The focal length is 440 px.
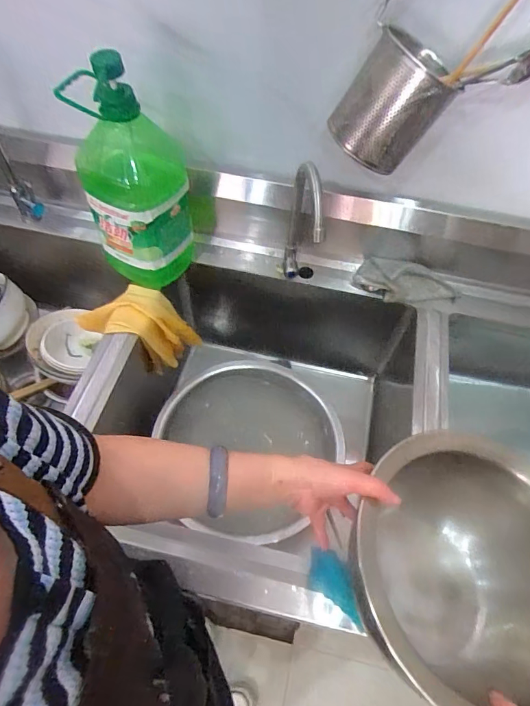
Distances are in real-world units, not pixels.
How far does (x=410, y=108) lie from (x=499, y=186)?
29.2cm

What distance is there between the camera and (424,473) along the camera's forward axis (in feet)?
2.005

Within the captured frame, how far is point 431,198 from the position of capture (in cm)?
83.4

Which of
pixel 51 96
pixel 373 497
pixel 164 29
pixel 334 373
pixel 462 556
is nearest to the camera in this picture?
pixel 373 497

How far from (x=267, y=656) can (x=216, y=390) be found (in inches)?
31.61

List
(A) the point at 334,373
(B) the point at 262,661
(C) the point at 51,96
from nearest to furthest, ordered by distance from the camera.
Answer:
(C) the point at 51,96 < (A) the point at 334,373 < (B) the point at 262,661

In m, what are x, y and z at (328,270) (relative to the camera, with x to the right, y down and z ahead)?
(0.133, -0.172, 0.912)

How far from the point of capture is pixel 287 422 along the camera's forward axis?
100.0 centimetres

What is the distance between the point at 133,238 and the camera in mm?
752

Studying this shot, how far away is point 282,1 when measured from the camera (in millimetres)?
607

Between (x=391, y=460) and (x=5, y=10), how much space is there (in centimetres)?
94.7

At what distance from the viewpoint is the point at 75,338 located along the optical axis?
1007mm

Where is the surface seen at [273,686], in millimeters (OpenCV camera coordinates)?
(23, 877, 1161)

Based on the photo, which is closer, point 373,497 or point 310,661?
point 373,497

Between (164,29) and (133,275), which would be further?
(133,275)

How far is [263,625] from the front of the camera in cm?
124.1

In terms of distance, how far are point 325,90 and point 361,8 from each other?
128 millimetres

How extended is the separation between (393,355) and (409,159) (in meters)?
0.450

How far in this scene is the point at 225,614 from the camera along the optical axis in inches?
49.32

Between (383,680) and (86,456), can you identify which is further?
(383,680)

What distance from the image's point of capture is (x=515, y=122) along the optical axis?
69.0 centimetres

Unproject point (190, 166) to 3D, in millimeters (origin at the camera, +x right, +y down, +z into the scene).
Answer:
(-147, -370, 867)

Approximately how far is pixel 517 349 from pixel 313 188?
59.1 centimetres
